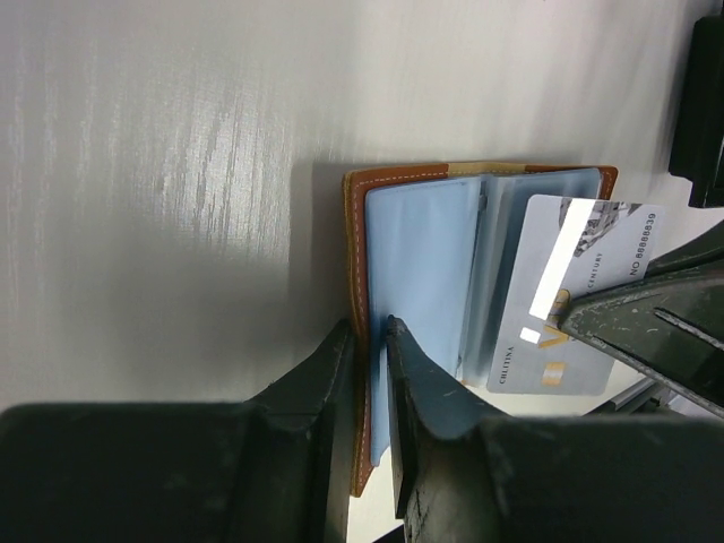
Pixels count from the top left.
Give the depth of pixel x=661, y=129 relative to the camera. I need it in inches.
11.2 inches
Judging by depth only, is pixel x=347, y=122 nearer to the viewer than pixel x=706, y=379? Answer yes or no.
yes
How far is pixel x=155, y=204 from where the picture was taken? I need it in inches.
3.9 inches
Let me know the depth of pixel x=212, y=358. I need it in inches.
4.7 inches
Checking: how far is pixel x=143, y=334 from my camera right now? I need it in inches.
4.2 inches
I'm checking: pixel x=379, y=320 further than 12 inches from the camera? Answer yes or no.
no
